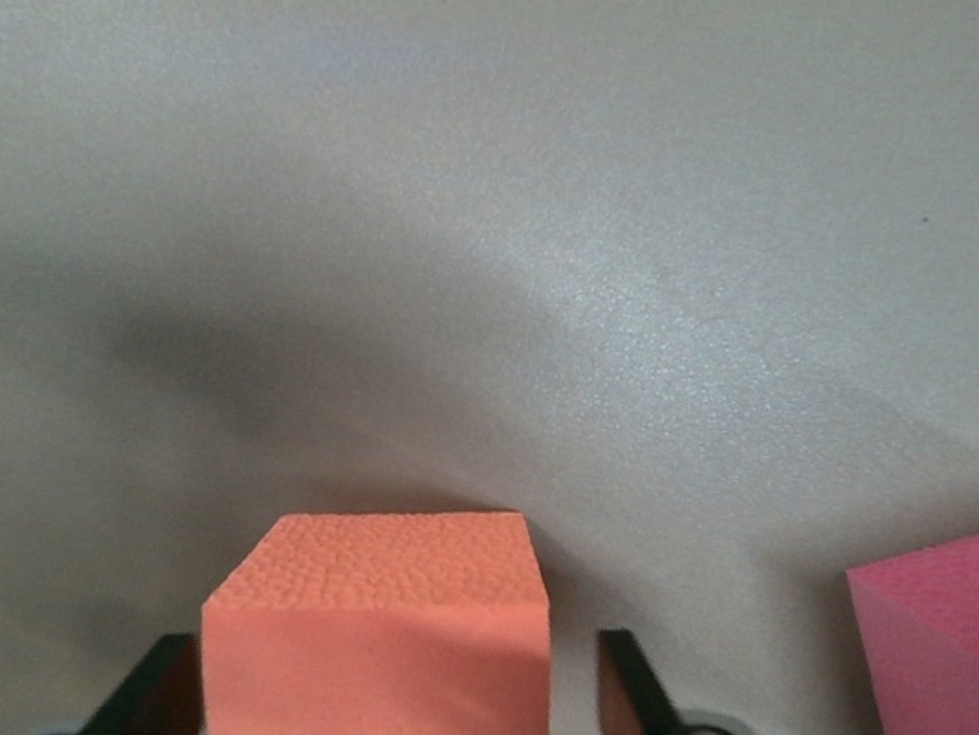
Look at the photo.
Query: What translation, sideways and vertical only, points the jaws at the pale pink block at (x=941, y=611)?
1. 0.108 metres left, then 0.018 metres up 2. 0.108 metres right, then 0.018 metres up
Result: 2
Query: What is the current distance between the fingertips and the orange block at (x=378, y=647)?
1. 0.026 metres 2. 0.054 metres
Result: 2
